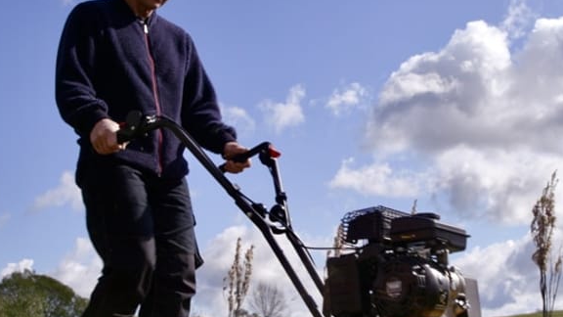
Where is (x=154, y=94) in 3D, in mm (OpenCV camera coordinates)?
(-768, -389, 5301)

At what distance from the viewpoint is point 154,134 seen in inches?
200

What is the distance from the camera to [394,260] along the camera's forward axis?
4.59 m

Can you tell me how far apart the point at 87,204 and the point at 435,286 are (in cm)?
202

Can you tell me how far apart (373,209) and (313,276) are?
0.51 metres

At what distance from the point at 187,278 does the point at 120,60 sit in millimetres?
1354

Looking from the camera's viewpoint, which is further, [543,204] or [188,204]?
[543,204]

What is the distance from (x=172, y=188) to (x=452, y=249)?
1701mm

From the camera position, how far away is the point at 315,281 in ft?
15.2

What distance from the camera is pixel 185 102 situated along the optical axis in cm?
576

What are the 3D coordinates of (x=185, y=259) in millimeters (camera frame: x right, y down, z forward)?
(-573, 606, 5160)

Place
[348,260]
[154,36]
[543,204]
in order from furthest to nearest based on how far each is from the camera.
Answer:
[543,204] → [154,36] → [348,260]

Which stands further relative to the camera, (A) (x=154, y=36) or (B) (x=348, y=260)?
(A) (x=154, y=36)

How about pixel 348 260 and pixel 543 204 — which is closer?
pixel 348 260

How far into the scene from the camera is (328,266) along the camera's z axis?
4685 mm

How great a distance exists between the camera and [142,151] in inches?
196

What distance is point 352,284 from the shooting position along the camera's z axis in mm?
4564

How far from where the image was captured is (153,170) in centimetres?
503

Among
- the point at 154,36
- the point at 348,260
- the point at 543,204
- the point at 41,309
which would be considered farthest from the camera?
the point at 41,309

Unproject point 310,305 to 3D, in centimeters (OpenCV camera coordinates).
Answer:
(15, 78, 454)

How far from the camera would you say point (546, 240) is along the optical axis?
78.0 feet

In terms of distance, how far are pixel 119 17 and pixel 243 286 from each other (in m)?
15.0

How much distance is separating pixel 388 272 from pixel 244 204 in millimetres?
889
